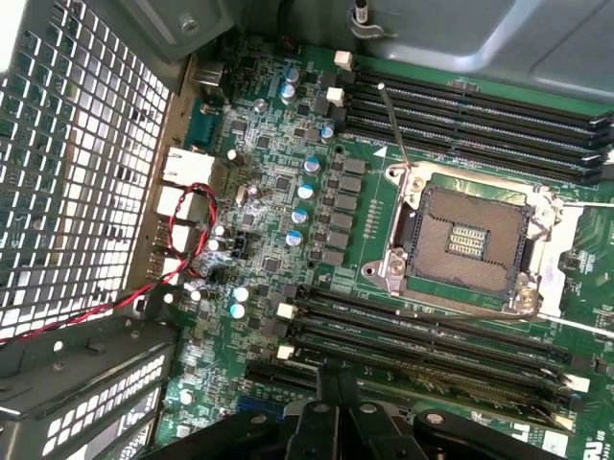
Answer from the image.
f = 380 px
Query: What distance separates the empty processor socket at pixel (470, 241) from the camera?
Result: 8.1 in
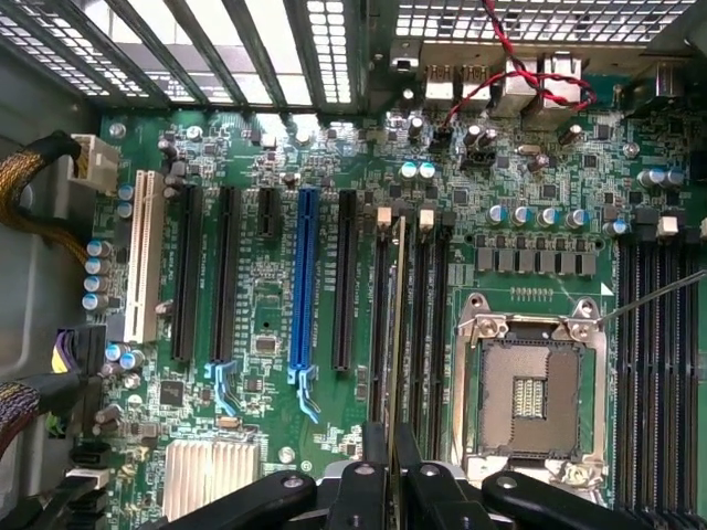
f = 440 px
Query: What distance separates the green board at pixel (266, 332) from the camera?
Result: 8.9 in
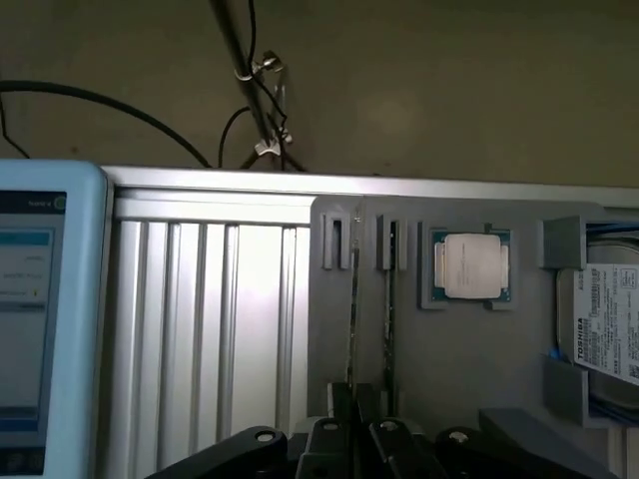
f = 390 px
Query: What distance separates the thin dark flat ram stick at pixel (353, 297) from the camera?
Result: 10.3 in
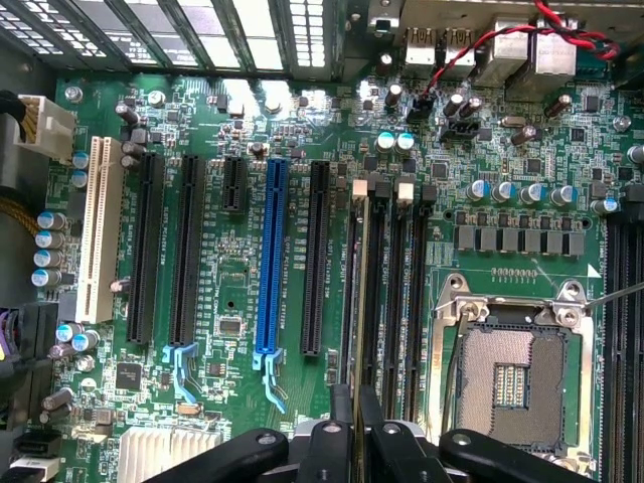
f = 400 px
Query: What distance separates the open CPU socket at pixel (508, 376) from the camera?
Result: 7.3 in
